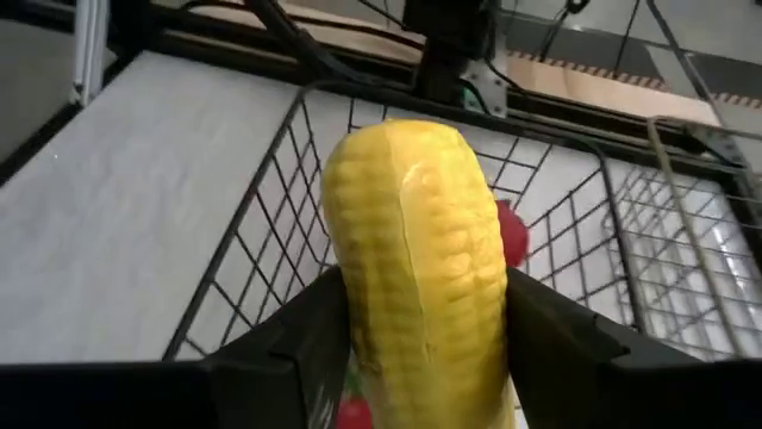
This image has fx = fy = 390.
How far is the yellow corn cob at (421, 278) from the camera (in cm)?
9.4
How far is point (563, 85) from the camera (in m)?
0.515
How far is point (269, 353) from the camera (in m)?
0.062
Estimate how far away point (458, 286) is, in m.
0.087
